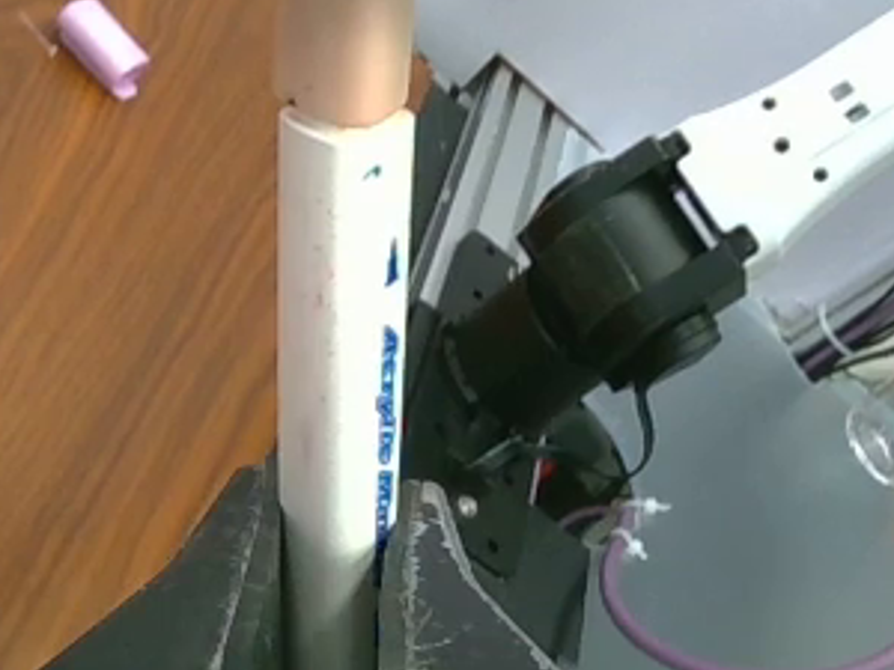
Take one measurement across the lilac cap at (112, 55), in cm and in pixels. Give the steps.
True span ~ 4.5 cm
Edges: (64, 7), (139, 83)
Apparent span = sqrt((139 - 64)**2 + (83 - 7)**2) = 107 px
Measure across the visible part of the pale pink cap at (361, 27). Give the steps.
True span ~ 1.2 cm
Edges: (279, 23), (412, 30)
Apparent span = sqrt((412 - 279)**2 + (30 - 23)**2) = 133 px
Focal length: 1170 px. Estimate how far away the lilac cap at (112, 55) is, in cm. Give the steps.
Distance = focal length * true span / apparent span = 1170 * 4.5 / 107 = 49.2 cm
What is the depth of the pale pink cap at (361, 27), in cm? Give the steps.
Distance = focal length * true span / apparent span = 1170 * 1.2 / 133 = 10.6 cm
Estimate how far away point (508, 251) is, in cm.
65.4
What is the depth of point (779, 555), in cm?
65.2
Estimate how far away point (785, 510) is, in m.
0.68
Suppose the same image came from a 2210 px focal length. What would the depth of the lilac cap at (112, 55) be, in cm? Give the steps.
Distance = focal length * true span / apparent span = 2210 * 4.5 / 107 = 92.9 cm
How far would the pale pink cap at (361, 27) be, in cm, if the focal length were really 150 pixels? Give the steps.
Distance = focal length * true span / apparent span = 150 * 1.2 / 133 = 1.4 cm
